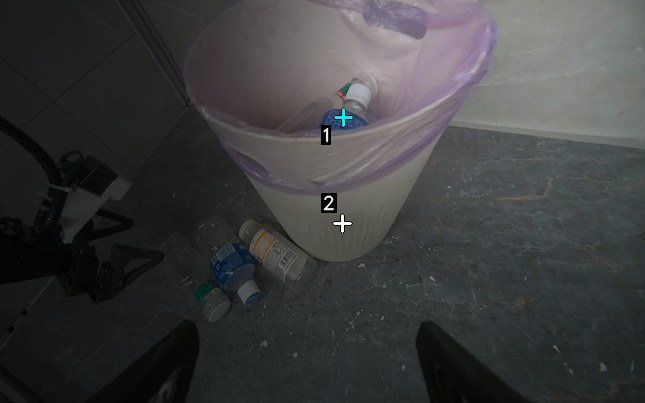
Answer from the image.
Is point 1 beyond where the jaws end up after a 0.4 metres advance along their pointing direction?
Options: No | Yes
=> No
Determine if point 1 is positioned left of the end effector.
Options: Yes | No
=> No
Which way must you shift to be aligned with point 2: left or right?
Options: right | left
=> right
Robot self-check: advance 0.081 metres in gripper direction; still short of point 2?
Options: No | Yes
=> Yes
